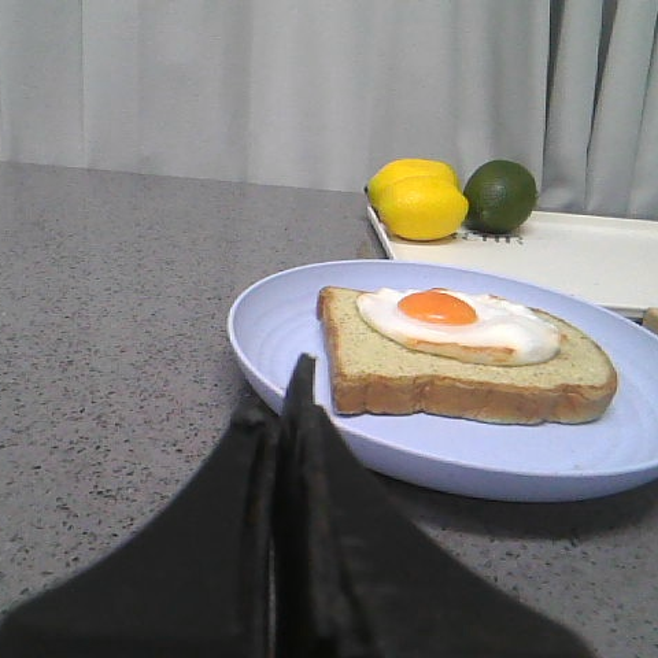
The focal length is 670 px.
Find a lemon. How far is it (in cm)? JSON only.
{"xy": [418, 206], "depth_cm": 56.9}
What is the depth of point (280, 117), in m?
0.75
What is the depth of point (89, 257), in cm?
49.4
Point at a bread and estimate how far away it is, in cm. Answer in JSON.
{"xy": [379, 376], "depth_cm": 30.1}
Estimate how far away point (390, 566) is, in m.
0.07
